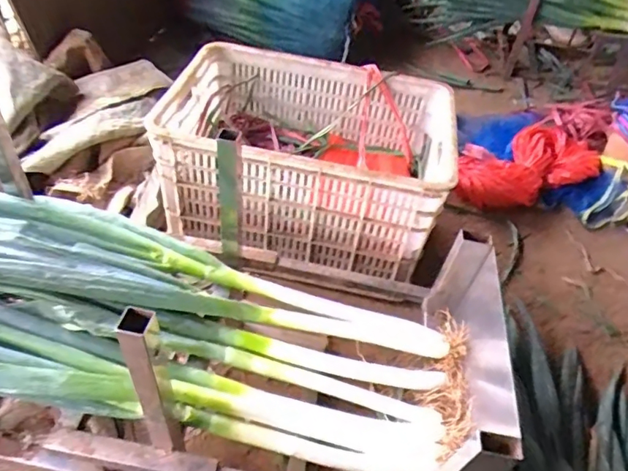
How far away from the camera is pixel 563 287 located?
105.7 centimetres

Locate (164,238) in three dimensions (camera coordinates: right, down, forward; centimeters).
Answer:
(-22.7, 0.5, 75.7)

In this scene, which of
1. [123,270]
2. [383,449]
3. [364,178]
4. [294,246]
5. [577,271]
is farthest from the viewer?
[577,271]

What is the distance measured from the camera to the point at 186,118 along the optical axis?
3.173 feet

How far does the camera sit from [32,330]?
596 mm

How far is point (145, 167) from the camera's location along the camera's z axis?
1.13 meters

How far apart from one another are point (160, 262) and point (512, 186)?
2.741 feet

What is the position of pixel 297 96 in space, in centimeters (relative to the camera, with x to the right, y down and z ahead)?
(-3.4, -28.9, 104.1)

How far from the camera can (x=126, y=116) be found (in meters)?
1.10

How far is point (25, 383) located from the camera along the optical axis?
1.781 ft

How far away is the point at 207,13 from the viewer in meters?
1.48

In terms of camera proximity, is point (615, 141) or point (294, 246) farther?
point (615, 141)

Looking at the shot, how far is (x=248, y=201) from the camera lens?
87.9 cm

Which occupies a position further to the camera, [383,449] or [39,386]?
[383,449]

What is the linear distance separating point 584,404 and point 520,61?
4.082 feet

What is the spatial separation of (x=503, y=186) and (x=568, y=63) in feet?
2.98

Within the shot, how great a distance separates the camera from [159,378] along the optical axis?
1.948 ft

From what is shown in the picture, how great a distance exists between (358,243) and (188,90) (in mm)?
425

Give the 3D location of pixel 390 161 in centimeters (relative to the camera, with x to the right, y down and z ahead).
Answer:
(16.5, -16.0, 108.9)

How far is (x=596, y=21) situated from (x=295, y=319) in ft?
4.61

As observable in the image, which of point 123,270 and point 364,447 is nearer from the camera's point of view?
point 364,447

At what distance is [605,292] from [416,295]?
52.7 centimetres

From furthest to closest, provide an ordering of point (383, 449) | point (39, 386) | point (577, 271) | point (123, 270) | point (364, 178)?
1. point (577, 271)
2. point (364, 178)
3. point (123, 270)
4. point (383, 449)
5. point (39, 386)
